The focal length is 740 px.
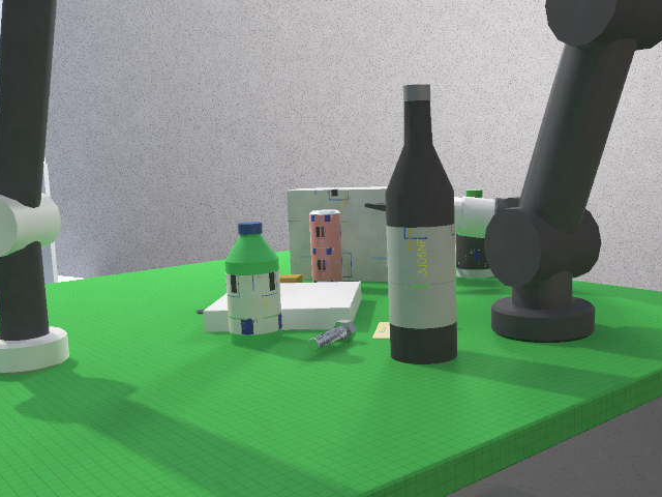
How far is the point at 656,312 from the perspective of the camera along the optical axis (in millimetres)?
991

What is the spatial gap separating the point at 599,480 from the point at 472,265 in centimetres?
88.7

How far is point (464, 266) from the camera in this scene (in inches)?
51.95

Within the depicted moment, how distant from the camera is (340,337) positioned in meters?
0.897

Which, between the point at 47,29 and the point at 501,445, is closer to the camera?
the point at 501,445

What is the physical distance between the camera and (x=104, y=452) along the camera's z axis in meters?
0.605

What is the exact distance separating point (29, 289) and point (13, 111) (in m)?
0.198

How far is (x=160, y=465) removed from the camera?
1.883 feet

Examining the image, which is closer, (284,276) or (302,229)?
(284,276)

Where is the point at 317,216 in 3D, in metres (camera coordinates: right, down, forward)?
(-0.023, -0.053, 1.243)

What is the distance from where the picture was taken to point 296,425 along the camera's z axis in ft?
2.110

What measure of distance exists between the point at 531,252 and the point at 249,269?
0.335 metres

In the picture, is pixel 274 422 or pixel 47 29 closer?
pixel 274 422

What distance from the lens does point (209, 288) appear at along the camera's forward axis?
133.3cm

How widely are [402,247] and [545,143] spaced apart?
21.2 centimetres

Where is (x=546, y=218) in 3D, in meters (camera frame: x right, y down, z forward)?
(0.253, -0.035, 0.857)

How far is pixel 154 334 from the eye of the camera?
100.0 cm
